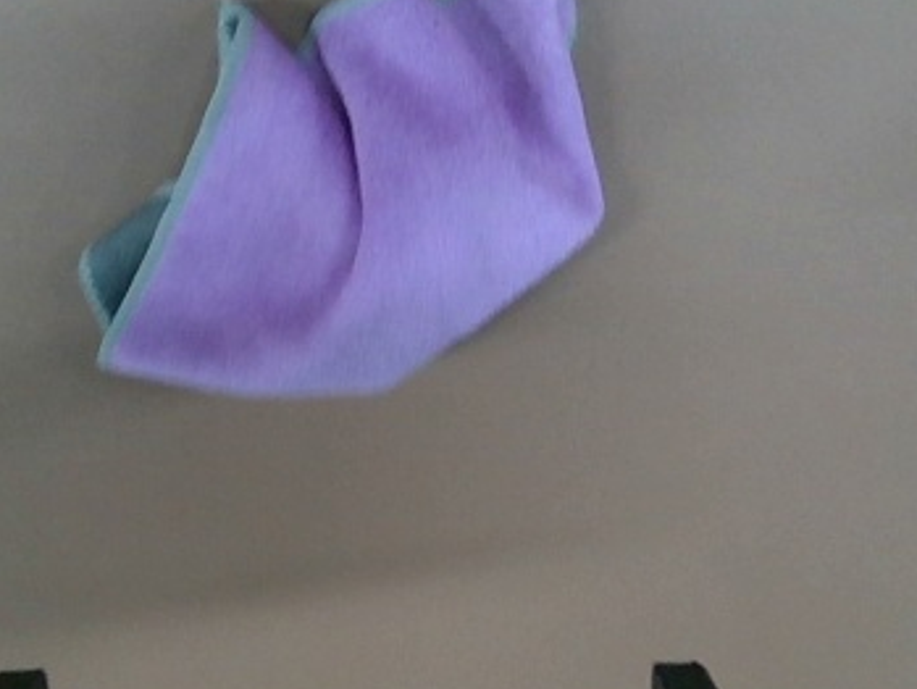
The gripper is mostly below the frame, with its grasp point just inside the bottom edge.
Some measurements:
- In 3D, how far are the fingertips from the towel at pixel x=390, y=172?
Options: 0.095 metres | 0.206 metres
- 0.206 metres
